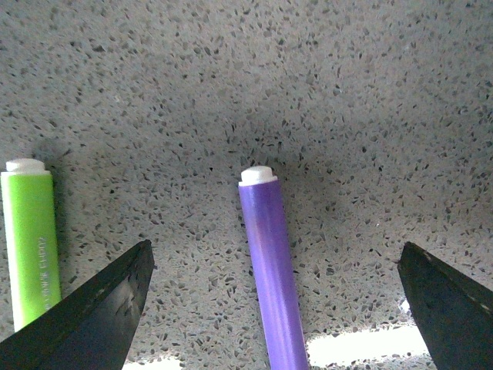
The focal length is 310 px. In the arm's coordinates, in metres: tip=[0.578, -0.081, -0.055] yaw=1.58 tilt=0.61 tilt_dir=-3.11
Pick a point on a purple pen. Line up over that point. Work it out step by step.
Purple pen: at (270, 270)
Going straight down, the gripper lands at: (268, 248)
Gap right in the picture ≈ 0.001 m
Gap up in the picture ≈ -0.009 m
Picture right, in the arm's axes = (cos(yaw), sin(yaw)) = (cos(1.58), sin(1.58)) = (-0.009, 1.000)
Picture up, in the arm's axes = (-sin(yaw), cos(yaw)) = (-1.000, -0.009)
Move = gap right · picture right + gap up · picture up = 0.001 · (-0.009, 1.000) + (-0.009) · (-1.000, -0.009) = (0.009, 0.001) m
Goal = tip + move = (0.578, -0.081) + (0.009, 0.001) = (0.587, -0.080) m
Length of the move = √(0.009² + 0.001²) = 0.009 m
Lined up before moving (within 0.02 m)? 0.009 < 0.02, so yes
